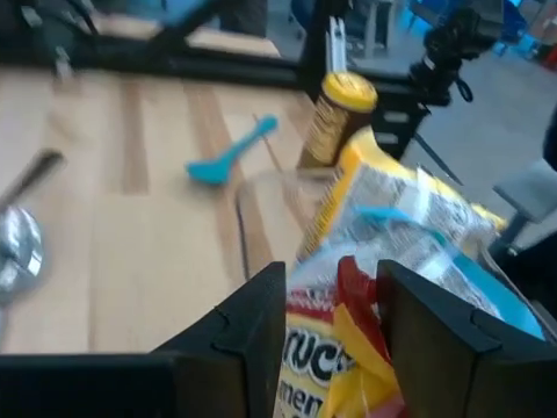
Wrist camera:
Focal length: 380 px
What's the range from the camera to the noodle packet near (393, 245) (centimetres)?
~15.6 centimetres
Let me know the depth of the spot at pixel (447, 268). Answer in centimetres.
~14.4 centimetres
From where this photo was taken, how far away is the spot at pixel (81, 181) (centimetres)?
~32.7 centimetres
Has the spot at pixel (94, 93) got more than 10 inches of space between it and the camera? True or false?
true
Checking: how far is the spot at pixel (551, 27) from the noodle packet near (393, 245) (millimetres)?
~5439 millimetres
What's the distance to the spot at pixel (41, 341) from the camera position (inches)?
~8.9 inches
